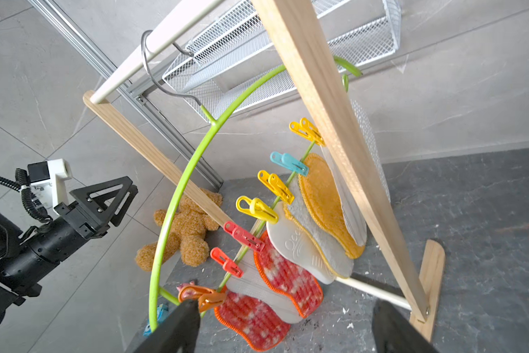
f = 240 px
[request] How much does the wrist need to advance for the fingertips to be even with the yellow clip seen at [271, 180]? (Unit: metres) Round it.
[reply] 0.19 m more.
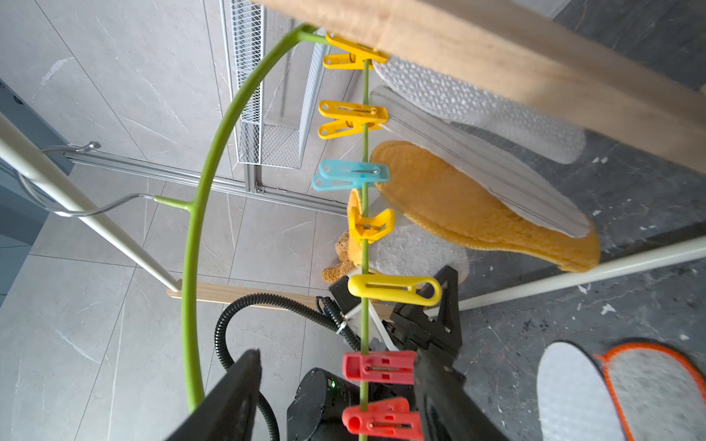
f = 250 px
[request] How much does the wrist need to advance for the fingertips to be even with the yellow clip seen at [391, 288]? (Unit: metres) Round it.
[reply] 0.06 m more.
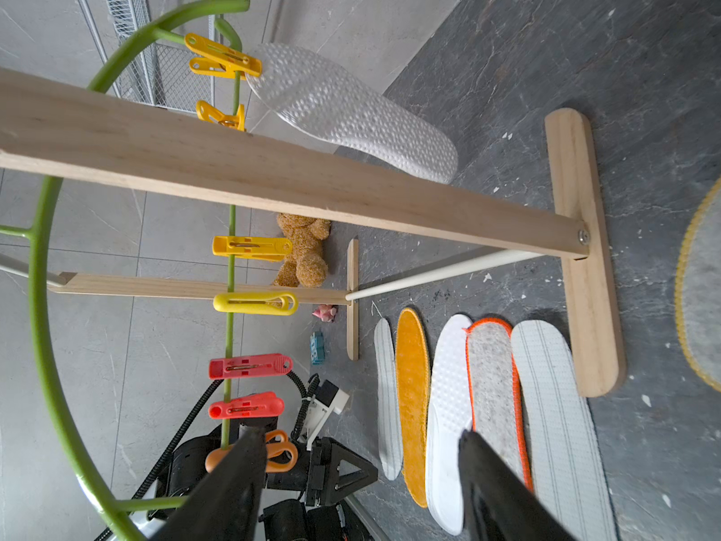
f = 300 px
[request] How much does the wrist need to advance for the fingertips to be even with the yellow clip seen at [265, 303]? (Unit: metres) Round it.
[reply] 0.13 m more.
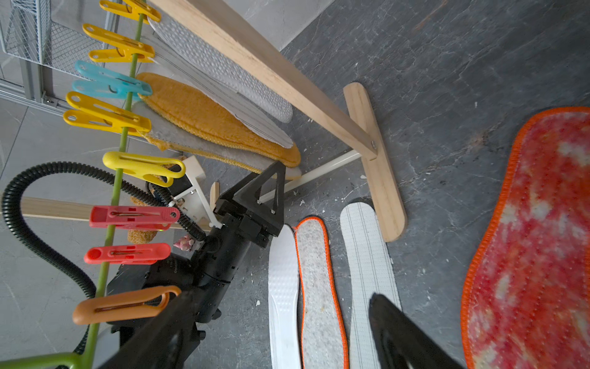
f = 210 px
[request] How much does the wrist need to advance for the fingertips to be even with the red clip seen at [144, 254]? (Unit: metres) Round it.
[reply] 0.05 m more.
